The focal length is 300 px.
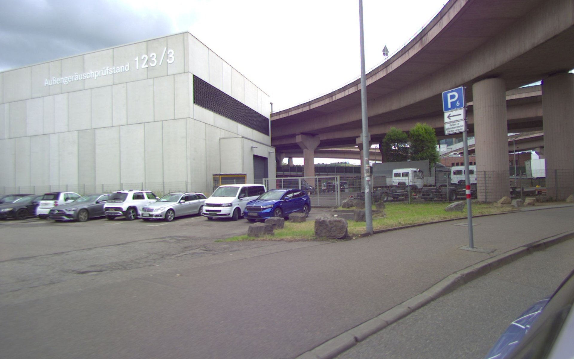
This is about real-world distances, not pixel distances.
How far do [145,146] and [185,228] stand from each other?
67.6 ft

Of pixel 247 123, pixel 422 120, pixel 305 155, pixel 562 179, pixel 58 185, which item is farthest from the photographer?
pixel 422 120

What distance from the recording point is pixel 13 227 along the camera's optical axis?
13631 mm

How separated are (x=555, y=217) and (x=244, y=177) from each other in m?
23.6

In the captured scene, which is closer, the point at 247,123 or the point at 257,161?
the point at 257,161

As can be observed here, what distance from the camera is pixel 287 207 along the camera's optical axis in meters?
15.1

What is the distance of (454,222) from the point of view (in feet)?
30.0

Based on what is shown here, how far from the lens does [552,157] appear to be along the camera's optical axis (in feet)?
71.4

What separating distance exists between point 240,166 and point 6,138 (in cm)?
3015

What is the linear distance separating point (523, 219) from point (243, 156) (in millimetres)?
27199

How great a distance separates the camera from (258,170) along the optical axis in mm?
39297

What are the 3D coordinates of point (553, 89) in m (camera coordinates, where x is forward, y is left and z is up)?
(21.65, -19.72, 6.06)

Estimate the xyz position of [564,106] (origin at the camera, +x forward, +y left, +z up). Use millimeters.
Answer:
(21114, -20013, 4728)

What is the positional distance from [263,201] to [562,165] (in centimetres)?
2203

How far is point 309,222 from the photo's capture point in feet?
44.9

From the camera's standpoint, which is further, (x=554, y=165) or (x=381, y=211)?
(x=554, y=165)

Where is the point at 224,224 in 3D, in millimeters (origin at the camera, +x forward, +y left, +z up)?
(14008, 2772, -2190)

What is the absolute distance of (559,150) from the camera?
21340 mm

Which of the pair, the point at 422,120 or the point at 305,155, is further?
the point at 422,120

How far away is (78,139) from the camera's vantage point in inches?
1310

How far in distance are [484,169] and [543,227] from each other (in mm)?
15109

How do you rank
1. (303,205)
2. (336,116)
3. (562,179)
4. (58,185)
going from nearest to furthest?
(303,205) → (562,179) → (58,185) → (336,116)

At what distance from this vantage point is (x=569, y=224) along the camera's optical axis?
8.58 metres
